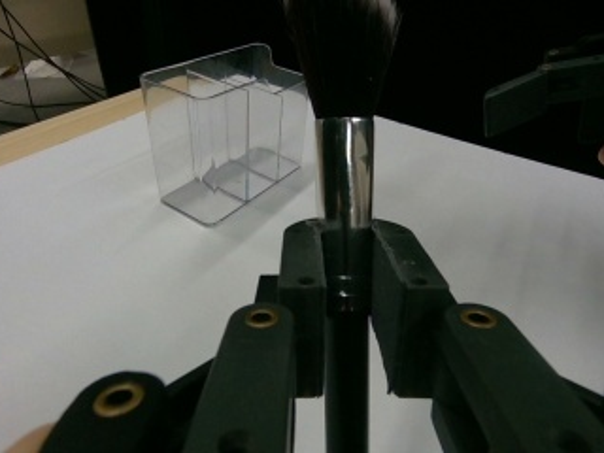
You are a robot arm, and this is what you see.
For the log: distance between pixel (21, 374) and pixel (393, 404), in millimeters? About 191 mm.
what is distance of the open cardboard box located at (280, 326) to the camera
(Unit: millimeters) This image doesn't seem to have an open cardboard box in it.
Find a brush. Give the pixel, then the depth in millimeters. (342, 180), 84 mm
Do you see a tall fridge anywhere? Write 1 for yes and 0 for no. 0
